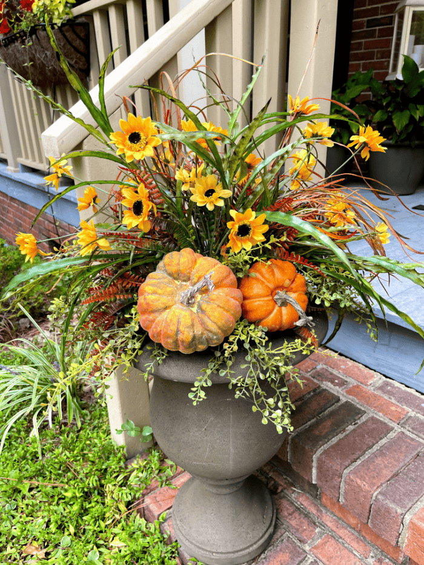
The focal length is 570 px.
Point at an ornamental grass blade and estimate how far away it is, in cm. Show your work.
Location: (79, 87)
Edge pixels: (45, 17), (108, 135)
Size in the image = sqrt((108 - 45)^2 + (135 - 17)^2) = 134 px
Actual size ≈ 25.6 cm
Distance from the camera = focal length * actual size / size in the image = 570 * 25.6 / 134 = 108.9 cm
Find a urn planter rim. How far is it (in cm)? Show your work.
Location: (202, 360)
Edge pixels: (138, 369), (325, 332)
Size in the image = sqrt((325 - 138)^2 + (369 - 332)^2) = 191 px
Actual size ≈ 37.2 cm
Distance from the camera = focal length * actual size / size in the image = 570 * 37.2 / 191 = 111.0 cm
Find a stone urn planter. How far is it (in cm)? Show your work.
Location: (217, 456)
Edge pixels: (206, 350), (229, 563)
Size in the image = sqrt((229 - 206)^2 + (563 - 350)^2) = 214 px
Actual size ≈ 48.5 cm
Distance from the camera = focal length * actual size / size in the image = 570 * 48.5 / 214 = 129.2 cm
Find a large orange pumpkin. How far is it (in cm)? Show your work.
Location: (189, 302)
Edge pixels: (140, 324), (235, 281)
Size in the image = sqrt((235 - 140)^2 + (324 - 281)^2) = 104 px
Actual size ≈ 19.8 cm
Distance from the camera = focal length * actual size / size in the image = 570 * 19.8 / 104 = 108.5 cm
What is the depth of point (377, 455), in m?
1.430
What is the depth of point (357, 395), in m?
1.680
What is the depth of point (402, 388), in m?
1.712
